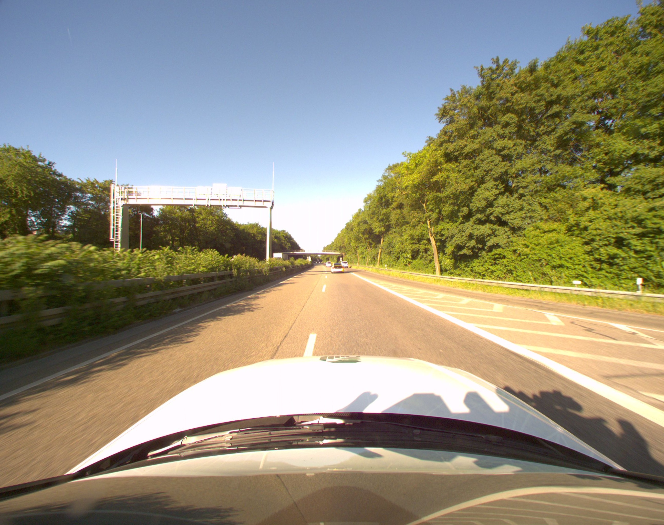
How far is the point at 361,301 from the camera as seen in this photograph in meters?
9.73

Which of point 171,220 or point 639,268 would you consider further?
point 171,220

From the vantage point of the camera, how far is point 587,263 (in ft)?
40.5

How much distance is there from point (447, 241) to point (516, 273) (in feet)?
19.5

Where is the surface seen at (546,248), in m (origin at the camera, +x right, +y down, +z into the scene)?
(11.77, -0.71, 13.96)

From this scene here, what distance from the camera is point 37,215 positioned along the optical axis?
37588 mm

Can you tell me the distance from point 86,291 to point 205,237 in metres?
60.0

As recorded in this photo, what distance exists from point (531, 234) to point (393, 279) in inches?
436

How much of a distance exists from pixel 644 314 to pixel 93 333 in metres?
16.3

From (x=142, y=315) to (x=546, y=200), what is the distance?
21.5 m

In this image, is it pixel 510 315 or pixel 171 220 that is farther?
pixel 171 220

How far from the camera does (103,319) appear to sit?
5555 millimetres

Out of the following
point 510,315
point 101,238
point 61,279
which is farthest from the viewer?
point 101,238

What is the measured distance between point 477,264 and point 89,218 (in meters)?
60.6

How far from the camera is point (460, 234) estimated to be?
60.1 feet

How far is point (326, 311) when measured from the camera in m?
7.73

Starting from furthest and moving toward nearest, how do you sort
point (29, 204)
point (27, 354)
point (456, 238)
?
1. point (29, 204)
2. point (456, 238)
3. point (27, 354)

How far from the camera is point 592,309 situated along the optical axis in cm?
971

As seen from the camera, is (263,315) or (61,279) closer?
(61,279)

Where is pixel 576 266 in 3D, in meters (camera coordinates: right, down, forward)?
(12.42, 0.26, 12.85)

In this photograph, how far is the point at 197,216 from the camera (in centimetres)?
6027

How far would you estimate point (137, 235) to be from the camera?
4808 cm

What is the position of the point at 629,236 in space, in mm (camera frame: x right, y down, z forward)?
(12136, -1002, 10288)
